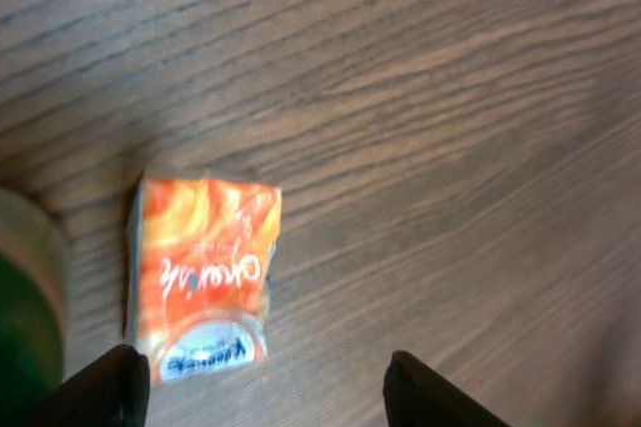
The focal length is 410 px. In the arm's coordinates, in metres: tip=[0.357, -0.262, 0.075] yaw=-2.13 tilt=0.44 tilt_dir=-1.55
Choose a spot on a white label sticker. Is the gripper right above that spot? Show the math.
White label sticker: pixel (214, 348)
Where the gripper would land: (207, 290)
Gap right in the picture: about 0.002 m
Gap up in the picture: about -0.021 m
Picture right, in the arm's axes = (cos(yaw), sin(yaw)) = (cos(-2.13), sin(-2.13)) = (-0.531, -0.848)
Picture up, in the arm's axes = (-sin(yaw), cos(yaw)) = (0.848, -0.531)
Move = gap right * picture right + gap up * picture up = 0.002 * (-0.531, -0.848) + (-0.021) * (0.848, -0.531) = (-0.019, 0.009) m
New position = tip + move = (0.357, -0.262) + (-0.019, 0.009) = (0.338, -0.253) m
Distance to move = sqrt((-0.019)^2 + 0.009^2) = 0.021 m
Lined up (within 0.02 m)? 0.021 >= 0.02, so no
